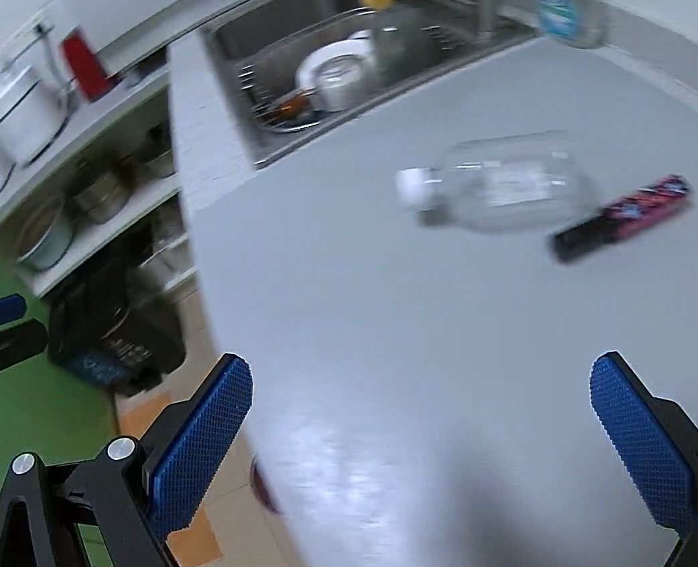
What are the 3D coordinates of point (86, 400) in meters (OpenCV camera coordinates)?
(-0.958, 0.431, 1.220)

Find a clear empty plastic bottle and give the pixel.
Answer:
[499,187]

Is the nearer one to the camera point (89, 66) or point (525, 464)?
point (525, 464)

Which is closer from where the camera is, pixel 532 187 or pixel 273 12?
pixel 532 187

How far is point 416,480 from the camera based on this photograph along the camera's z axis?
21.4 centimetres

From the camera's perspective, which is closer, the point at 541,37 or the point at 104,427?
the point at 541,37

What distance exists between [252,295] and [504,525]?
0.24 metres

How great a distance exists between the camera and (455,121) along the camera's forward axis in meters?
0.36

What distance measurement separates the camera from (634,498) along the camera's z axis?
6.43 inches

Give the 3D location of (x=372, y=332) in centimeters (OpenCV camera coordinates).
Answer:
(1.5, 3.3, 27.4)

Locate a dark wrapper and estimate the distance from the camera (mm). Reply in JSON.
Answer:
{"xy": [626, 217], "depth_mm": 231}

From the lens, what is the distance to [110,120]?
93.7 cm

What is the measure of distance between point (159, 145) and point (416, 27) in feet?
3.47

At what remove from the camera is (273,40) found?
92.8 cm

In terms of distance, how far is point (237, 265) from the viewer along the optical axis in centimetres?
34.8

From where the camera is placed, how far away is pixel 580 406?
203mm

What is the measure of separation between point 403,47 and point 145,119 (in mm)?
1171

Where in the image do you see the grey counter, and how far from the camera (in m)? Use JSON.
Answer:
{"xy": [485, 361], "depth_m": 0.238}

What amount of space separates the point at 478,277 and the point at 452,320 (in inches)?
1.42

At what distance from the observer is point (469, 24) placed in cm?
48.5
